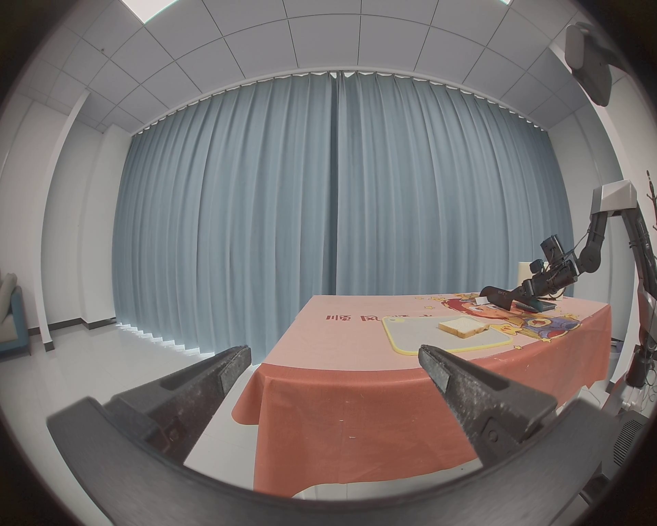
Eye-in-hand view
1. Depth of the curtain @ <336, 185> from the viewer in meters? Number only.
1.28
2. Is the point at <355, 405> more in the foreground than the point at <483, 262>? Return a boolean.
true
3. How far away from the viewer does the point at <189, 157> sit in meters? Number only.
1.37
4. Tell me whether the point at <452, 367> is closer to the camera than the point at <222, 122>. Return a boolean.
true
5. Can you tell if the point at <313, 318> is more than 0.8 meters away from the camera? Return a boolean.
false
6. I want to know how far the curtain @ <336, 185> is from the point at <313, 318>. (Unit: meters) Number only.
1.10
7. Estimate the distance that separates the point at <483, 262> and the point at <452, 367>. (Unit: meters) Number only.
1.71
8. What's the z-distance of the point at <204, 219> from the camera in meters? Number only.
1.35
